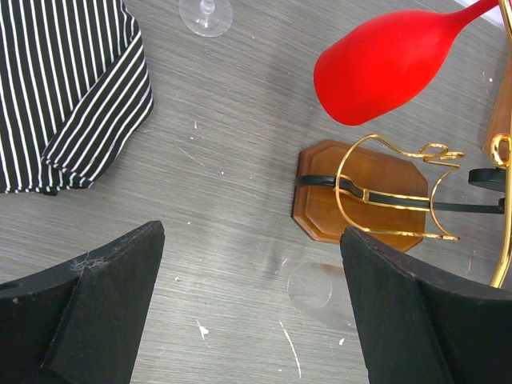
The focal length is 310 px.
Distance, please: fingertips to the striped cloth near (72, 88). I need it in inches. No need to be exact.
=> About 11 inches
How far are the tips of the gripper jaws from the rack near (360, 194) in inches? No need to be exact.
=> About 11 inches
